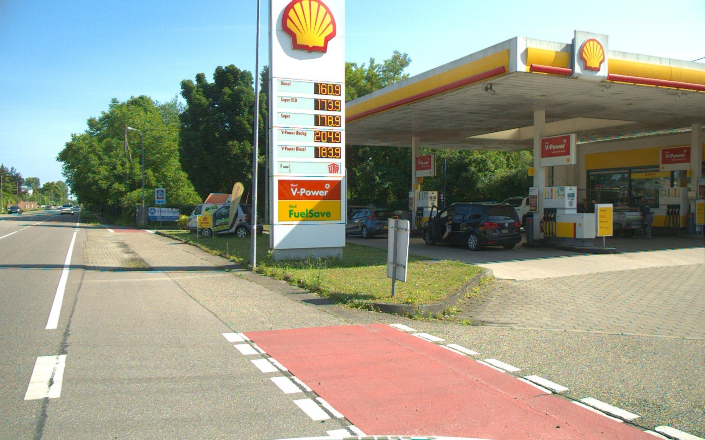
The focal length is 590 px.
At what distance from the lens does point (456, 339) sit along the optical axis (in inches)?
292

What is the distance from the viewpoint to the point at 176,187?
6188cm

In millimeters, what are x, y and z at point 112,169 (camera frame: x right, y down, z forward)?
(-25851, -4694, 62410)

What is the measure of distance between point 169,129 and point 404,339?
5737 cm

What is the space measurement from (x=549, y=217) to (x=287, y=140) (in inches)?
413

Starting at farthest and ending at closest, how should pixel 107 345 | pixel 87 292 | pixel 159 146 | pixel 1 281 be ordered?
pixel 159 146 → pixel 1 281 → pixel 87 292 → pixel 107 345

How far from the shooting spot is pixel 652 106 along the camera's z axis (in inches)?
820

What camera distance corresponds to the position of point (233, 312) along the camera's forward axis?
908 cm

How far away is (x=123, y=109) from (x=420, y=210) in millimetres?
45347

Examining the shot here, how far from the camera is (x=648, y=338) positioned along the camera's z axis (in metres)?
7.79

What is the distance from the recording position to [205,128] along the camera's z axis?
44.4 metres

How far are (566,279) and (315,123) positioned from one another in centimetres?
733

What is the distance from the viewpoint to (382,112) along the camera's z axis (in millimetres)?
22119

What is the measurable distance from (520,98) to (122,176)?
4713cm

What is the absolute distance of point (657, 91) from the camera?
1802 cm

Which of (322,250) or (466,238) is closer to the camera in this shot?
(322,250)

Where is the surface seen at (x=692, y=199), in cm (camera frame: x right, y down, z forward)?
(1435, -69, 2545)

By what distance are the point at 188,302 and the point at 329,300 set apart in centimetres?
238

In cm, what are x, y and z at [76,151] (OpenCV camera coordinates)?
(-2708, -598, 5707)

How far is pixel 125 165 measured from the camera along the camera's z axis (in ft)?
192

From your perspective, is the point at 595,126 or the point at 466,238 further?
the point at 595,126

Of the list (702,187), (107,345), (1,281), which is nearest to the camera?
(107,345)

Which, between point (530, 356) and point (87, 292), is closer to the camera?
point (530, 356)
